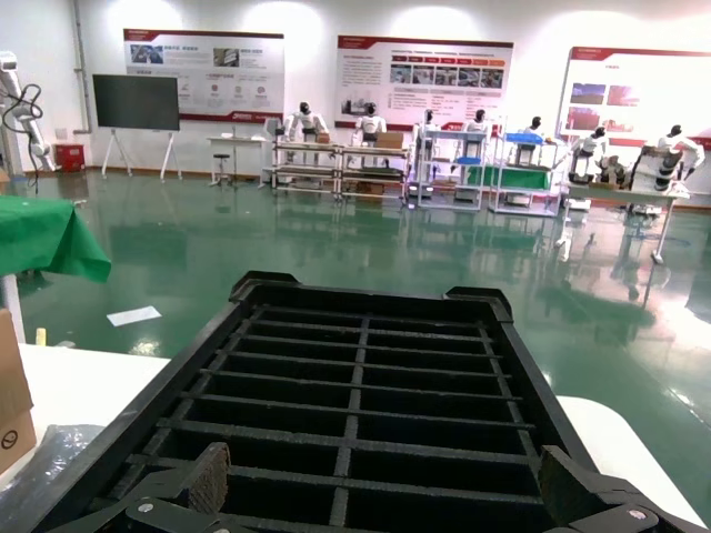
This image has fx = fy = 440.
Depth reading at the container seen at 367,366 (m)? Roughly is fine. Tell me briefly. The container seen at 367,366 sits about 0.4 metres away.
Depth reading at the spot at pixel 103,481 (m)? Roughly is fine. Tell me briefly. The spot at pixel 103,481 sits about 0.3 metres away.
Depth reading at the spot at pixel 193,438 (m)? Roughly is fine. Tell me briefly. The spot at pixel 193,438 sits about 0.3 metres away.
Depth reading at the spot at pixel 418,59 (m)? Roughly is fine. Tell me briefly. The spot at pixel 418,59 sits about 6.4 metres away.
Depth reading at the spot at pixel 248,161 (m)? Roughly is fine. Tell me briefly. The spot at pixel 248,161 sits about 6.8 metres away.
